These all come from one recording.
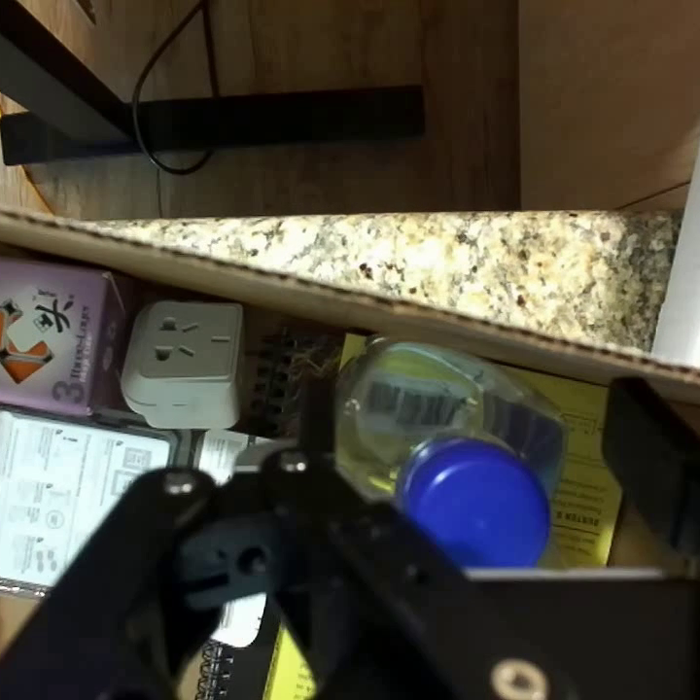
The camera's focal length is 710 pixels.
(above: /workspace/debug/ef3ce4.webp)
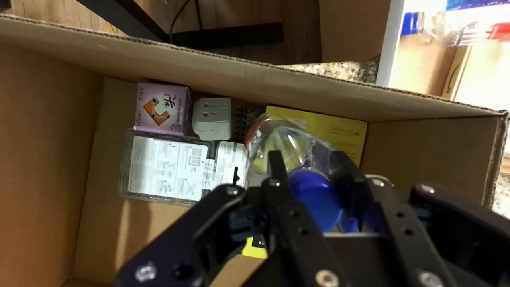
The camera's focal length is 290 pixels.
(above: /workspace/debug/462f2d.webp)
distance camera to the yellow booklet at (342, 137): 39.4 cm
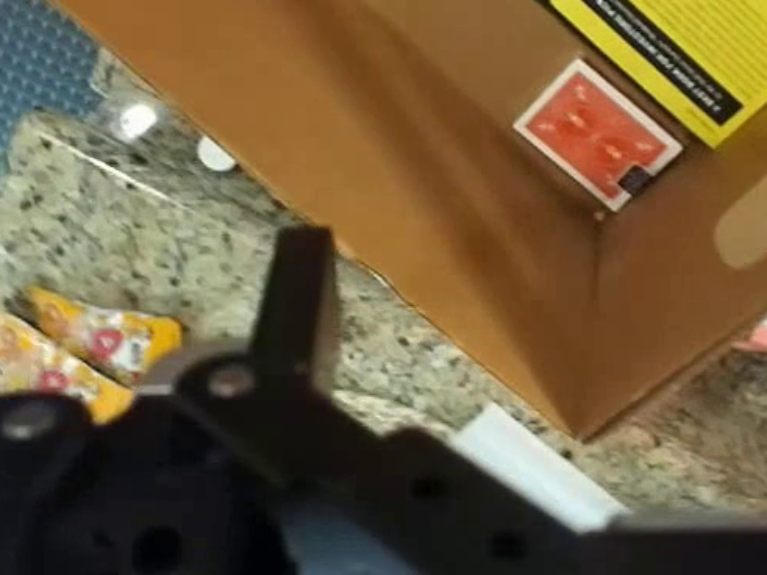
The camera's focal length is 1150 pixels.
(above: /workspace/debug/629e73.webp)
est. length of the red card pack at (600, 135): 9.2 cm
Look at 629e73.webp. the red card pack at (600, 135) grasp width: 6.5 cm
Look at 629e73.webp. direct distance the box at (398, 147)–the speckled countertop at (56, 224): 24.7 cm
